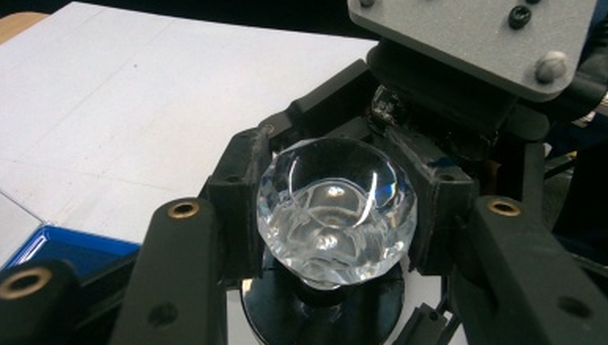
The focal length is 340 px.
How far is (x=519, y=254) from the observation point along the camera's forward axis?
0.200ft

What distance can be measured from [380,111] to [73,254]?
19.3 cm

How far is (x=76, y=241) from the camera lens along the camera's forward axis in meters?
0.207

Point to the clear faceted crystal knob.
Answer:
(334, 210)

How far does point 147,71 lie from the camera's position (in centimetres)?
36.7

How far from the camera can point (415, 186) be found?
3.44 inches

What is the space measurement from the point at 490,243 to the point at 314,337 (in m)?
0.052

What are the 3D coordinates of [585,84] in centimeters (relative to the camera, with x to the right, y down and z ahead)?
(7.2, -2.2, 8.5)

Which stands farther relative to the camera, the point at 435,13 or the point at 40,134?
the point at 40,134

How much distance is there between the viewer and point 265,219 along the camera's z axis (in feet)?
0.275

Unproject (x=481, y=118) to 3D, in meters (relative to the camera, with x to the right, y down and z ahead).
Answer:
(0.052, -0.016, 0.098)

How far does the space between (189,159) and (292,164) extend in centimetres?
20.8

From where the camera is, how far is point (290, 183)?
89 mm

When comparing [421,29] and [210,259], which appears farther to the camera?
[421,29]

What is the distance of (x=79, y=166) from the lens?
0.886 ft

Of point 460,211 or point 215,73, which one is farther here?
point 215,73

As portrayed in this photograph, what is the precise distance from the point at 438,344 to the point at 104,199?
23.5cm

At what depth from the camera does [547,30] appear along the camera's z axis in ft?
0.251
